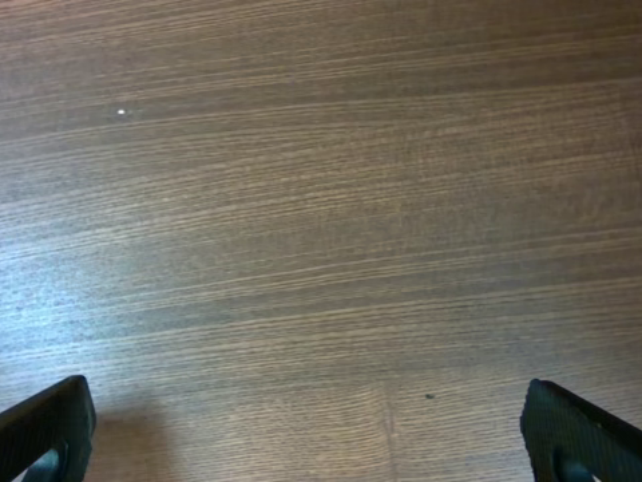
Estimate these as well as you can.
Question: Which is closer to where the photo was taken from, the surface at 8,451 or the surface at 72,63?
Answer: The surface at 8,451.

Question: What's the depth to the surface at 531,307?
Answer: 256 millimetres.

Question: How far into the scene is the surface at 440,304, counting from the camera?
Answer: 257 millimetres.

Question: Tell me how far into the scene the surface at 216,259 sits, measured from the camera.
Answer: 260 millimetres.

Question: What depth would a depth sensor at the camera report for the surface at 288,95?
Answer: 268 millimetres.

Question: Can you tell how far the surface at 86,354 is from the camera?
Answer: 256 millimetres.

